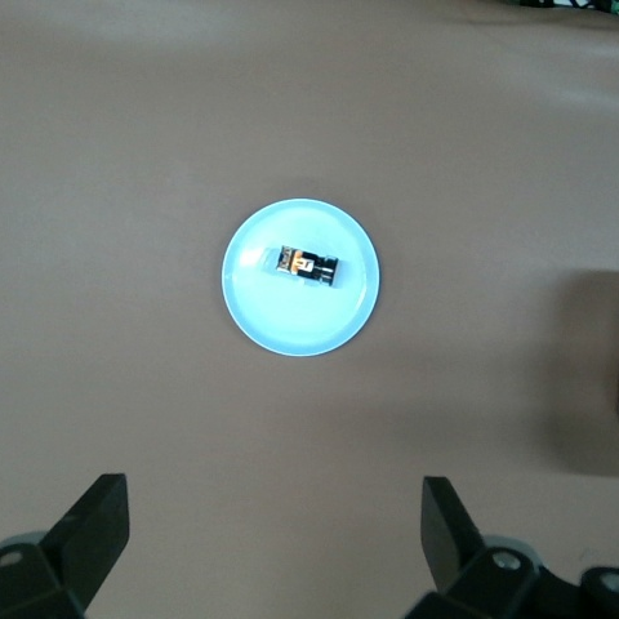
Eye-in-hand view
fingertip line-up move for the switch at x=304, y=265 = Right 9mm, then up 83mm
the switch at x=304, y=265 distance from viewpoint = 576mm
